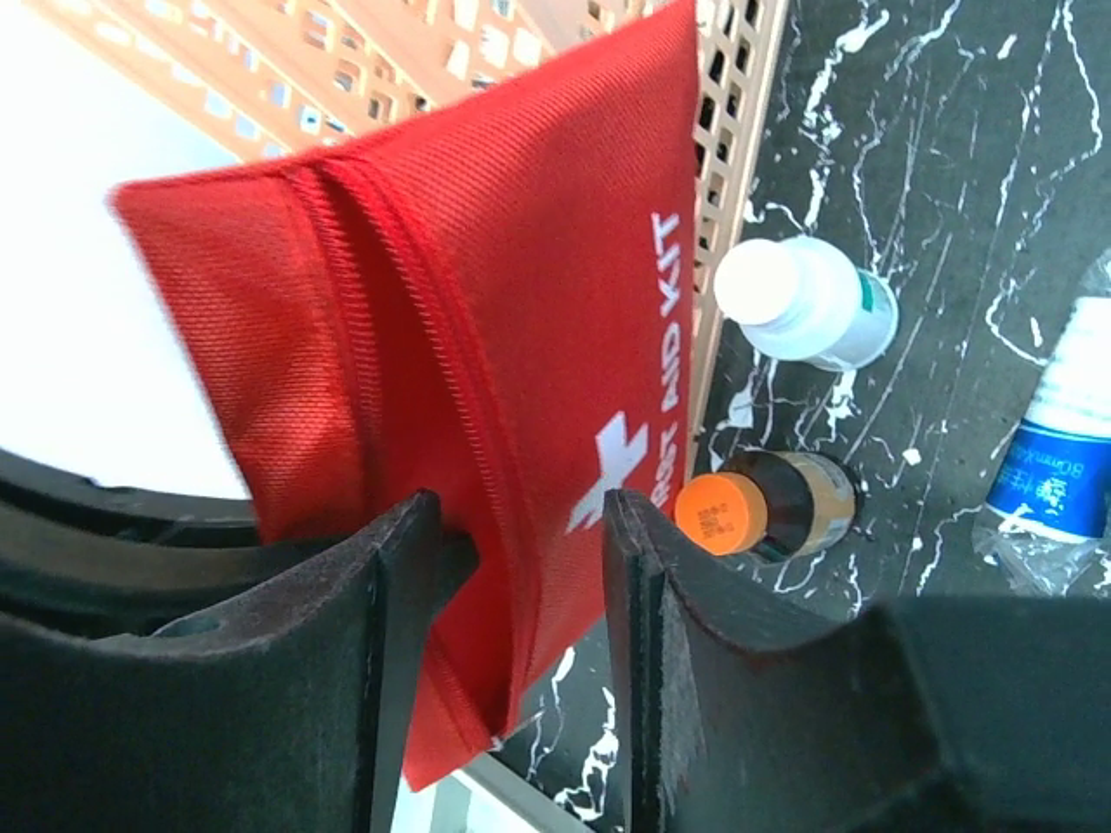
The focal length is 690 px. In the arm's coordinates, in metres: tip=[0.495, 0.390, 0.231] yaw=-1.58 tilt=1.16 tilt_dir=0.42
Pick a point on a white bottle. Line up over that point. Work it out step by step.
White bottle: pixel (804, 304)
Spot straight below the gripper: (569, 499)
Gap right in the picture ≈ 0.017 m
Gap up in the picture ≈ 0.064 m
Picture right, in the arm's axes = (cos(yaw), sin(yaw)) = (cos(-1.58), sin(-1.58)) = (-0.009, -1.000)
Picture up, in the arm's axes = (-sin(yaw), cos(yaw)) = (1.000, -0.009)
Move = gap right * picture right + gap up * picture up = 0.017 * (-0.009, -1.000) + 0.064 * (1.000, -0.009) = (0.064, -0.018) m
New position = tip + move = (0.495, 0.390) + (0.064, -0.018) = (0.559, 0.372) m
Distance to move = sqrt(0.064^2 + (-0.018)^2) = 0.066 m
Already lined up (within 0.02 m)? 0.066 >= 0.02, so no
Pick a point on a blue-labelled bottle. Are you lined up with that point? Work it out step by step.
Blue-labelled bottle: pixel (1044, 516)
Spot straight below the gripper: (569, 499)
Gap right in the picture ≈ 0.073 m
Gap up in the picture ≈ -0.007 m
Picture right, in the arm's axes = (cos(yaw), sin(yaw)) = (cos(-1.58), sin(-1.58)) = (-0.009, -1.000)
Picture up, in the arm's axes = (-sin(yaw), cos(yaw)) = (1.000, -0.009)
Move = gap right * picture right + gap up * picture up = 0.073 * (-0.009, -1.000) + (-0.007) * (1.000, -0.009) = (-0.008, -0.073) m
New position = tip + move = (0.495, 0.390) + (-0.008, -0.073) = (0.487, 0.317) m
Distance to move = sqrt((-0.008)^2 + (-0.073)^2) = 0.073 m
Lined up (within 0.02 m)? 0.073 >= 0.02, so no
